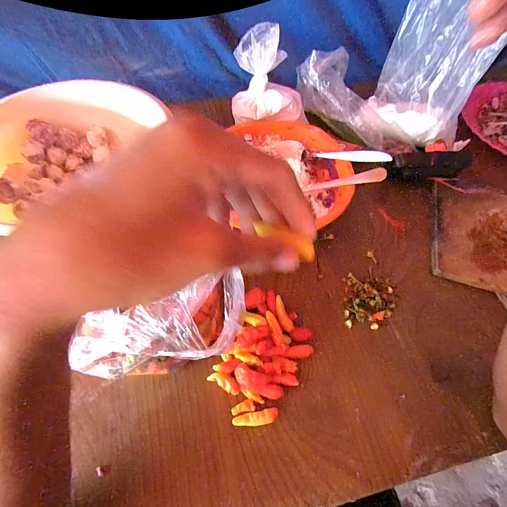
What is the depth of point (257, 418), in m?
0.281
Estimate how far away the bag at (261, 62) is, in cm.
41.3
